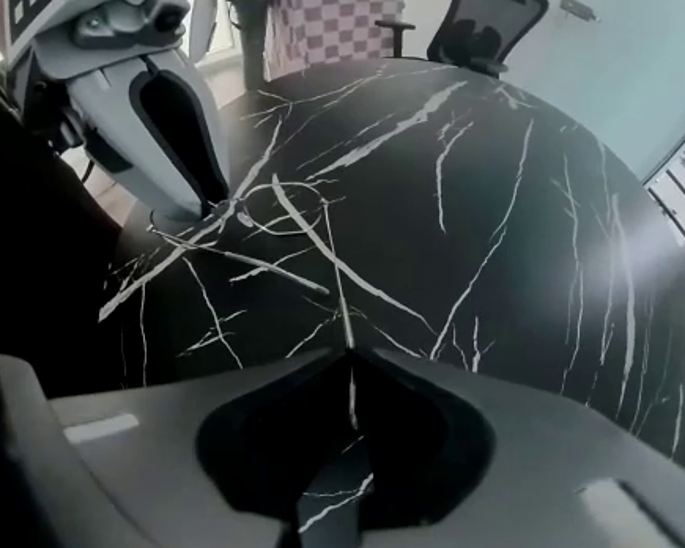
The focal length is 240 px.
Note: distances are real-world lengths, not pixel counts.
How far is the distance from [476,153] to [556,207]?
0.370 ft

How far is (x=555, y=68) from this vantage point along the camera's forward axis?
0.69 metres

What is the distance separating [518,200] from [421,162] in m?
0.11

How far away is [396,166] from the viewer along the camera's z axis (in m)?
0.21

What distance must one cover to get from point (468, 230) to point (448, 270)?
1.81 inches

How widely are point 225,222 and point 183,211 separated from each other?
0.07m

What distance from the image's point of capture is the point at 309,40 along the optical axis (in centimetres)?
78.3

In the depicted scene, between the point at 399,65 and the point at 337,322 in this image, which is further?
the point at 399,65

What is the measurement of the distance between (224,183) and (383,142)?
173mm

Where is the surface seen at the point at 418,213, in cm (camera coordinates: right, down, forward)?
(6.5, -5.1, 19.1)

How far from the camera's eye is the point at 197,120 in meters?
0.12

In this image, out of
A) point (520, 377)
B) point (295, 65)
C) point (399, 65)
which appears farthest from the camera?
point (295, 65)

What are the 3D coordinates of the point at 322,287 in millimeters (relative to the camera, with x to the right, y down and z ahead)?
(-14, 9, 166)

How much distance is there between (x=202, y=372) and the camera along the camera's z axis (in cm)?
14.2

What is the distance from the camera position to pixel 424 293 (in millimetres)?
164

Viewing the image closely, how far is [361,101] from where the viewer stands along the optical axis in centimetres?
26.4

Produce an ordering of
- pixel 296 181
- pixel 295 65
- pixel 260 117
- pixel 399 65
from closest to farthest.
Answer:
pixel 296 181
pixel 260 117
pixel 399 65
pixel 295 65

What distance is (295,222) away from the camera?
186 mm

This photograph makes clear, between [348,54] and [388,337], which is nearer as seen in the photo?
[388,337]

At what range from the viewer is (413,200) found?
0.644 ft

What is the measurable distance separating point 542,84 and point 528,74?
10.4cm

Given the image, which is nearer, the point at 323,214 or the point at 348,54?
the point at 323,214

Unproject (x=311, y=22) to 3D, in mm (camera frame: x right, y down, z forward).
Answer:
(-170, -1137, 713)
